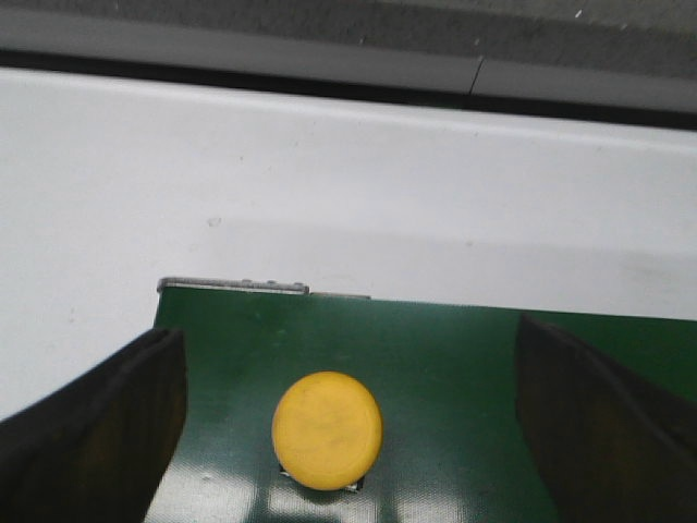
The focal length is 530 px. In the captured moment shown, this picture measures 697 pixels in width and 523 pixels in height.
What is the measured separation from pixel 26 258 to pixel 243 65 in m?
0.205

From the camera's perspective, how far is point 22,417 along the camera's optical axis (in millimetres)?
72

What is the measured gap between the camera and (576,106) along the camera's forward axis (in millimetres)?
426

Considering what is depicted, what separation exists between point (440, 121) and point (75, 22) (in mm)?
278

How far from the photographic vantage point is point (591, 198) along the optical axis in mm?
396

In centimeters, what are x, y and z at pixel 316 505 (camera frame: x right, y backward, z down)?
(-1.5, -23.8, 11.8)

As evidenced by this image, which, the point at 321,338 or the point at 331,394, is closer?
the point at 331,394

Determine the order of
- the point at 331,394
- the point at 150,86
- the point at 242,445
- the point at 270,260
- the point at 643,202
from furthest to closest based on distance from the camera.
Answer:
the point at 150,86 → the point at 643,202 → the point at 270,260 → the point at 242,445 → the point at 331,394

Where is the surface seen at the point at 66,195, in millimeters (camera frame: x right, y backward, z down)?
(-198, -378, -29)

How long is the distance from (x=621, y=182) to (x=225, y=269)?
29.7 centimetres

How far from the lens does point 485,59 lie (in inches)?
14.99

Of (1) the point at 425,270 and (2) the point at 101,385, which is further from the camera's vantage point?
(1) the point at 425,270

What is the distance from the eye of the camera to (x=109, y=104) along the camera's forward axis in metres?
0.415

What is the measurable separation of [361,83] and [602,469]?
0.376 m

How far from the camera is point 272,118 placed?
416mm

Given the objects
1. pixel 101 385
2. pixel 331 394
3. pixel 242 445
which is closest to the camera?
pixel 101 385

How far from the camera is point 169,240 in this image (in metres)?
0.365

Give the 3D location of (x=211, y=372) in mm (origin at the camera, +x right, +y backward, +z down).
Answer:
(-67, -262, 66)

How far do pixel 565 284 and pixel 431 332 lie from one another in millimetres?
136

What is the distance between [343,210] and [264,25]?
0.138m

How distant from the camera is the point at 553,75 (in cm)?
39.6

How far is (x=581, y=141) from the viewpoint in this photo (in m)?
0.419
